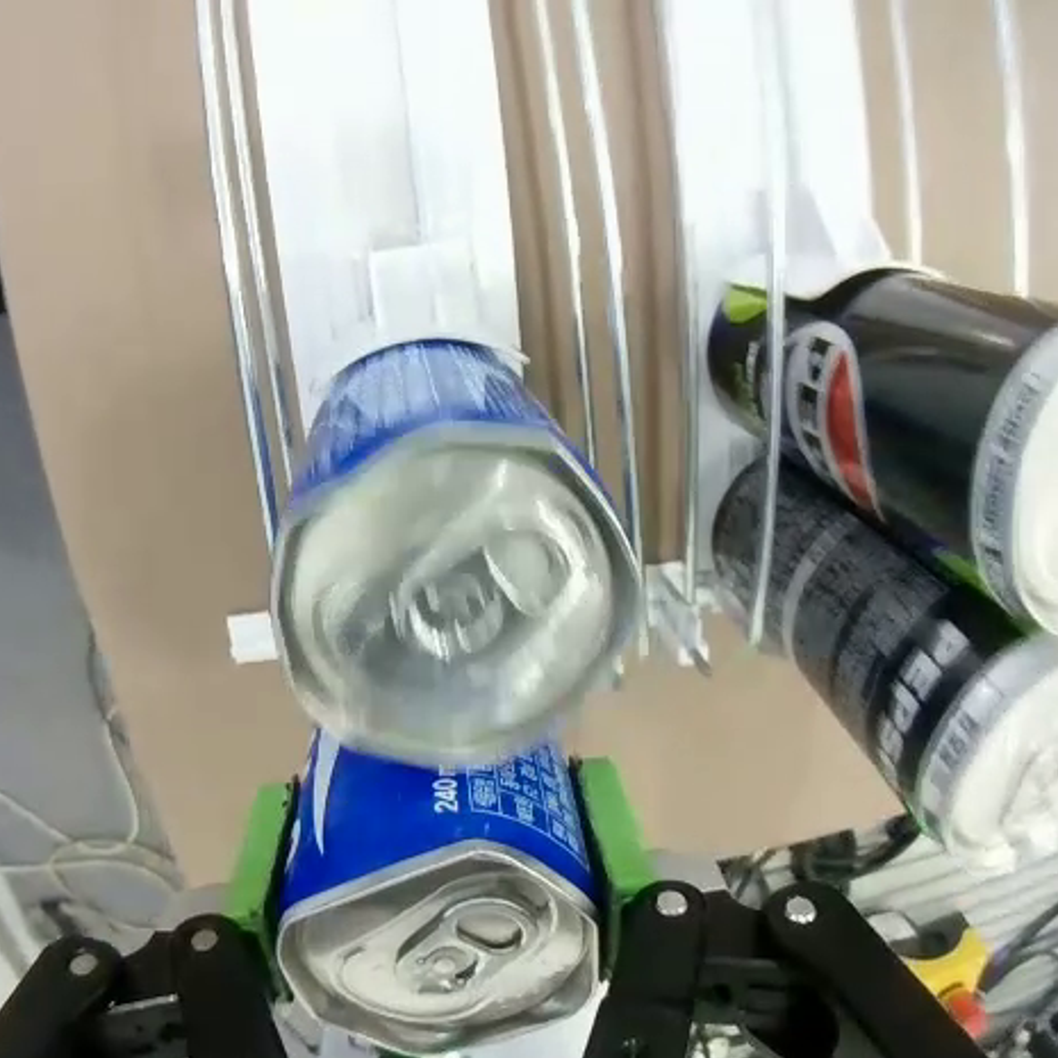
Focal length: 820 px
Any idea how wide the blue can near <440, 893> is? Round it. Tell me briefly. Just about 5 cm.
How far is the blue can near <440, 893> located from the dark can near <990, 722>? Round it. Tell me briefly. My estimate is 10 cm.
